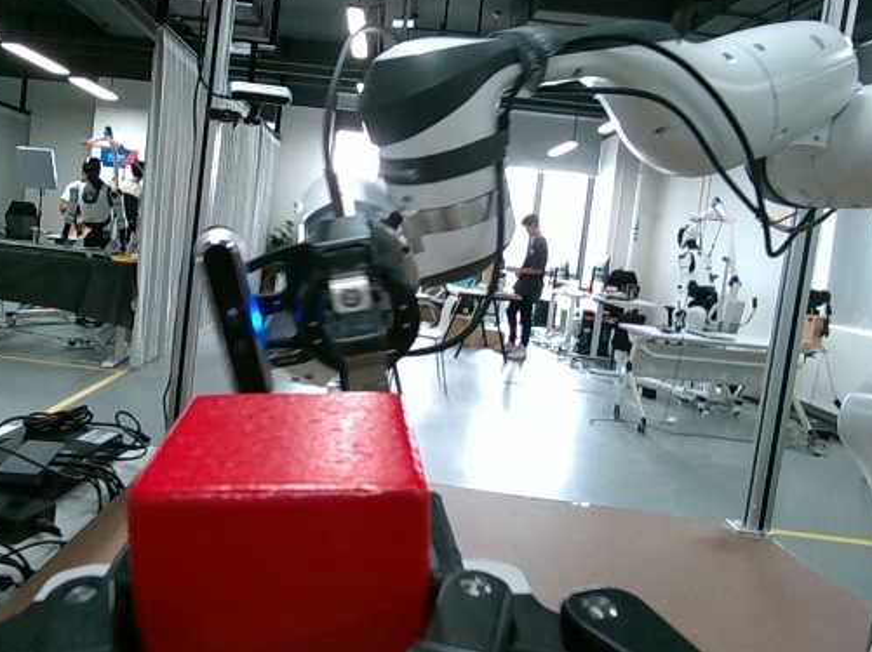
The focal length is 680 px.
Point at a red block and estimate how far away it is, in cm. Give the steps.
Location: (279, 505)
Edges: (131, 538), (429, 538)
Apparent size = 429 - 131 = 298 px
Actual size ≈ 5.0 cm
Depth = focal length · actual size / apparent size = 680 · 5.0 / 298 = 11.4 cm
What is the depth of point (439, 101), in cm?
50.0
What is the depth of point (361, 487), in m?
0.113
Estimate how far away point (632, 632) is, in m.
0.101
